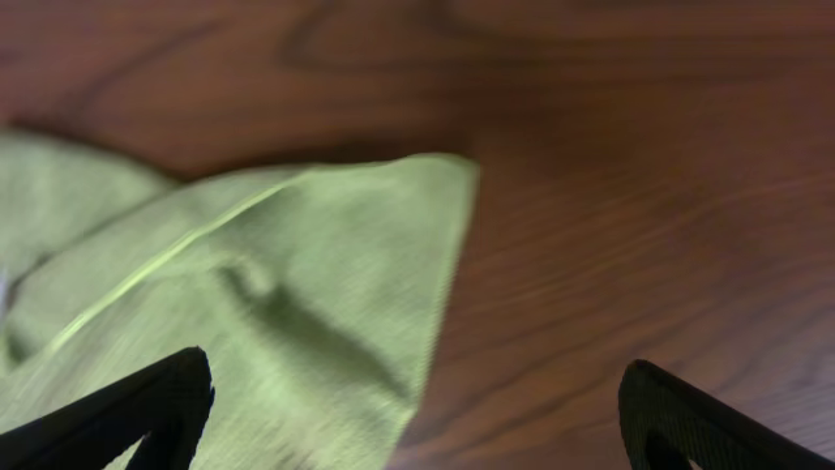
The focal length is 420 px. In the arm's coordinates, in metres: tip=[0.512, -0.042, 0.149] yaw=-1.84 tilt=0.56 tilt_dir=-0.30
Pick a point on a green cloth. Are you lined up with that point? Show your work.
Green cloth: pixel (279, 266)
Going straight down, the gripper lands at: (409, 327)
Offset right in the image ≈ -0.078 m
Offset up in the image ≈ 0.035 m
Image right, in the arm's axes = (cos(yaw), sin(yaw)) = (cos(-1.84), sin(-1.84)) = (-0.266, -0.964)
Image up, in the arm's axes = (-sin(yaw), cos(yaw)) = (0.964, -0.266)
Move = offset right × image right + offset up × image up = -0.078 × (-0.266, -0.964) + 0.035 × (0.964, -0.266) = (0.054, 0.066) m
Target = tip + move = (0.512, -0.042) + (0.054, 0.066) = (0.566, 0.024) m
Length of the move = √(0.054² + 0.066²) = 0.085 m
Lined up (within 0.02 m)? 0.085 ≥ 0.02, so no
